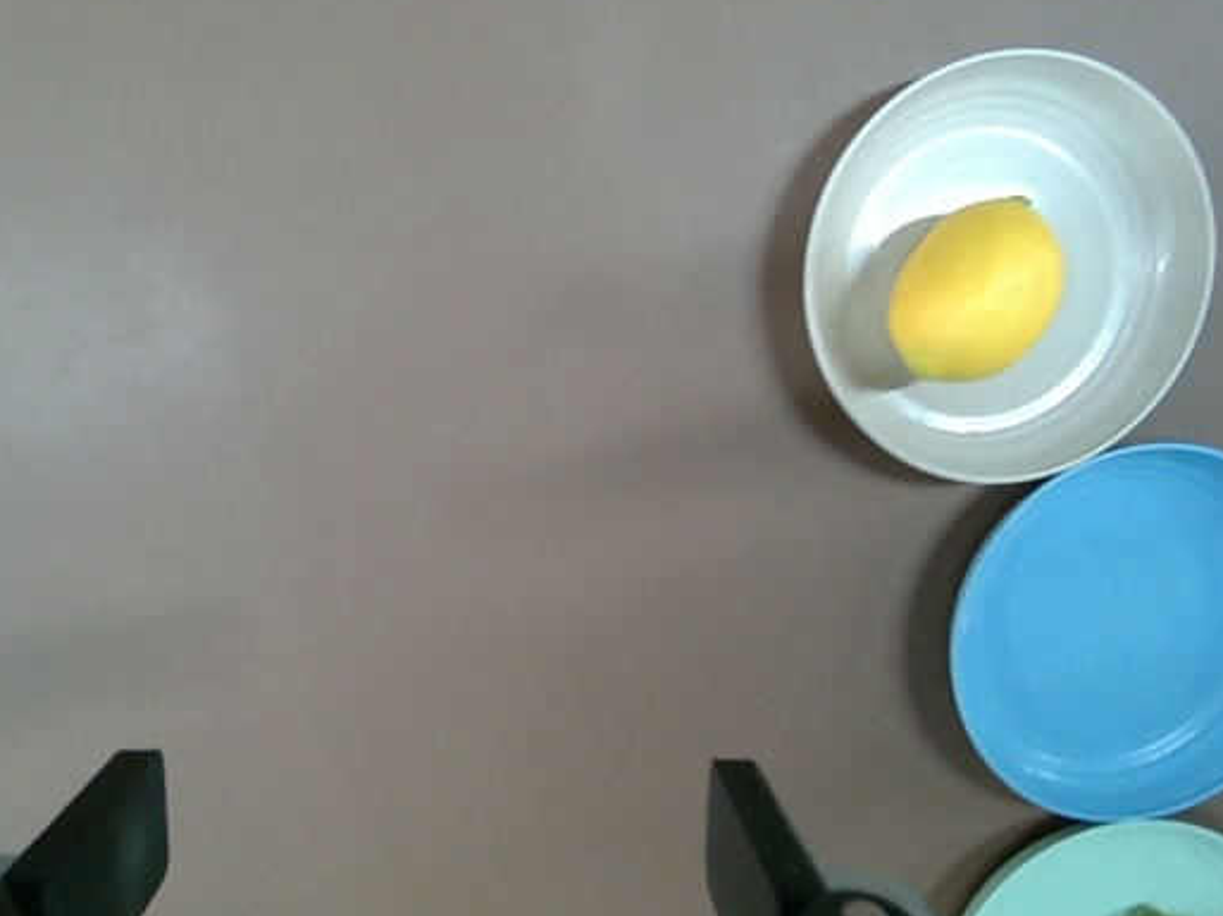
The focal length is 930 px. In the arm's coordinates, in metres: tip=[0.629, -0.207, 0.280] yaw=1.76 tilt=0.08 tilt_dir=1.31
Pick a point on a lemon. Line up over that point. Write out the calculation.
Lemon: pixel (973, 292)
Going straight down, the gripper lands at: (434, 511)
Offset right in the picture ≈ 0.230 m
Offset up in the picture ≈ 0.100 m
Picture right, in the arm's axes = (cos(yaw), sin(yaw)) = (cos(1.76), sin(1.76)) = (-0.188, 0.982)
Picture up, in the arm's axes = (-sin(yaw), cos(yaw)) = (-0.982, -0.188)
Move = offset right * picture right + offset up * picture up = 0.230 * (-0.188, 0.982) + 0.100 * (-0.982, -0.188) = (-0.141, 0.207) m
Goal = tip + move = (0.629, -0.207) + (-0.141, 0.207) = (0.488, 0.000) m
Distance to move = sqrt((-0.141)^2 + 0.207^2) = 0.250 m
Lined up already (within 0.02 m)? 0.250 >= 0.02, so no
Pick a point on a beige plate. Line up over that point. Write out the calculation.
Beige plate: pixel (1133, 382)
Going straight down, the gripper lands at: (434, 511)
Offset right in the picture ≈ 0.337 m
Offset up in the picture ≈ 0.057 m
Picture right, in the arm's axes = (cos(yaw), sin(yaw)) = (cos(1.76), sin(1.76)) = (-0.188, 0.982)
Picture up, in the arm's axes = (-sin(yaw), cos(yaw)) = (-0.982, -0.188)
Move = offset right * picture right + offset up * picture up = 0.337 * (-0.188, 0.982) + 0.057 * (-0.982, -0.188) = (-0.119, 0.320) m
Goal = tip + move = (0.629, -0.207) + (-0.119, 0.320) = (0.510, 0.113) m
Distance to move = sqrt((-0.119)^2 + 0.320^2) = 0.341 m
Lined up already (within 0.02 m)? 0.341 >= 0.02, so no
